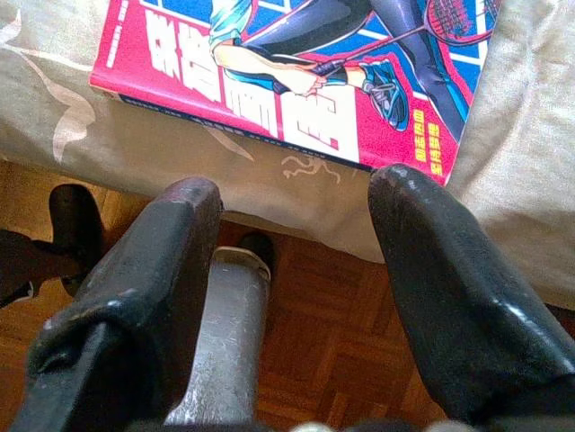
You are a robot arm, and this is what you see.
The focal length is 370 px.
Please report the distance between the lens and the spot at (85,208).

Estimated at 63.9 centimeters.

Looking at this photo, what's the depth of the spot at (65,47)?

20.7 centimeters from the camera.

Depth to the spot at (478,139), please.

The camera is 20.5 centimeters from the spot at (478,139).

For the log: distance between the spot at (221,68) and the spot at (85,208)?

~55.2 centimeters

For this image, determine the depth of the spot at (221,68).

Its depth is about 19.5 centimeters.

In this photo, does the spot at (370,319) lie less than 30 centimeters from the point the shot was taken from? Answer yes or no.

No.

